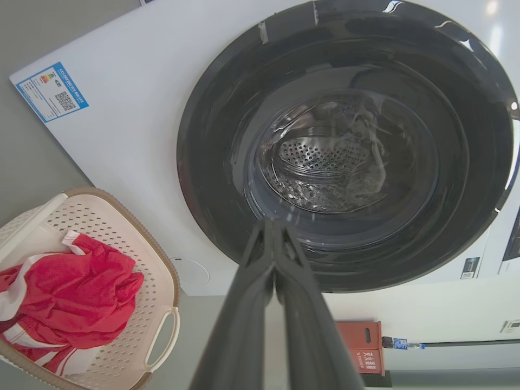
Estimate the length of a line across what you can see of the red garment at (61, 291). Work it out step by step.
True span ≈ 15.6 cm
Endpoints: (40, 258), (96, 346)
Apparent span = √((96 − 40)² + (346 − 258)²) = 104 px
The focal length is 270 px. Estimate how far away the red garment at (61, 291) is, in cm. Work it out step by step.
Distance = focal length × true span ÷ apparent span = 270 × 15.6 ÷ 104 = 40.5 cm
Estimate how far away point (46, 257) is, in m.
0.389
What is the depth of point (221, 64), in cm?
31.4
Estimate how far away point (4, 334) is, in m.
0.313
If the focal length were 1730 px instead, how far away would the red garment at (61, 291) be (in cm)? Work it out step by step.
Distance = focal length × true span ÷ apparent span = 1730 × 15.6 ÷ 104 = 259.5 cm
